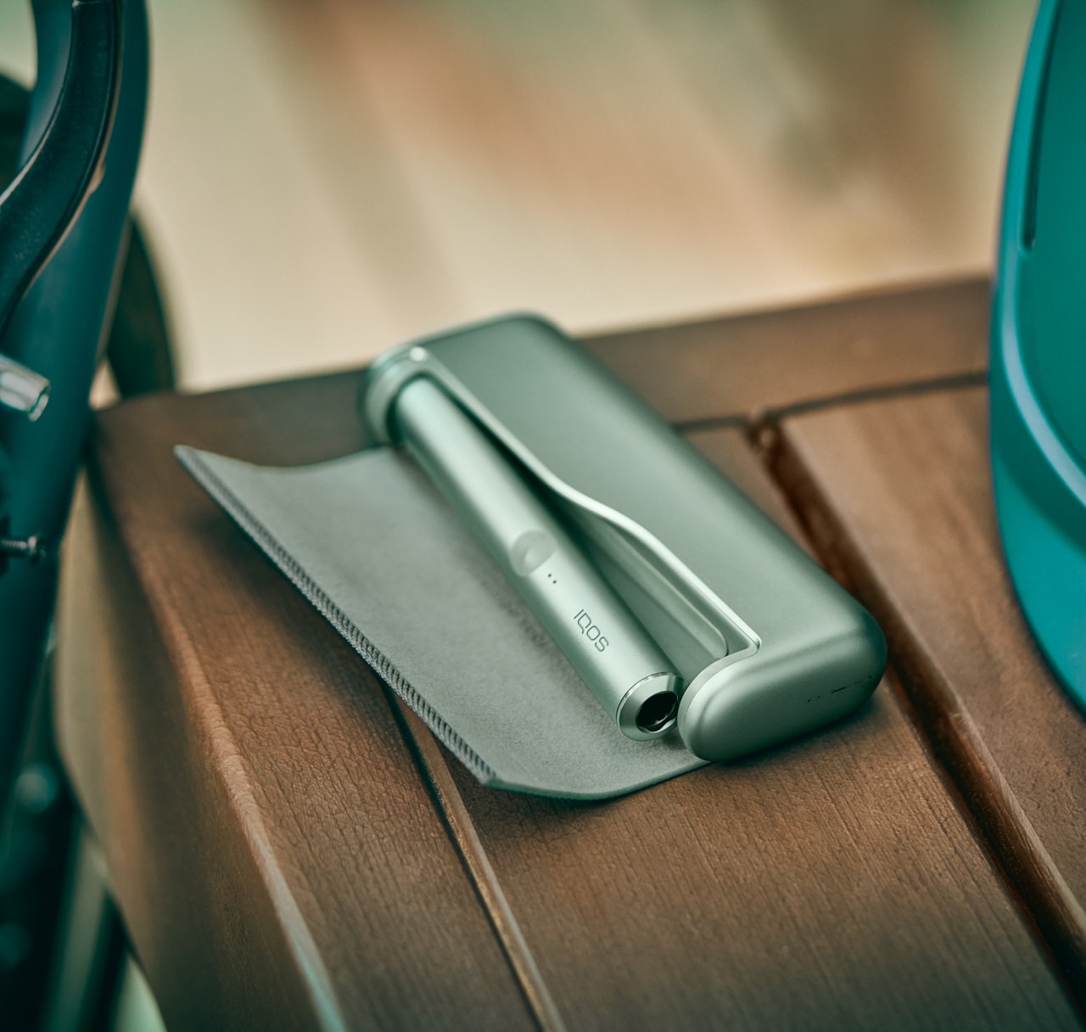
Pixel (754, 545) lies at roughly 11.8 inches from the camera.
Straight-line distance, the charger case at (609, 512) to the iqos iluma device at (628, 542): 0.3 inches.
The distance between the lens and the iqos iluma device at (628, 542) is 12.0 inches.
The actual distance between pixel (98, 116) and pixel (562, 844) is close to 6.4 inches.
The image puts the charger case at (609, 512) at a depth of 12.0 inches.
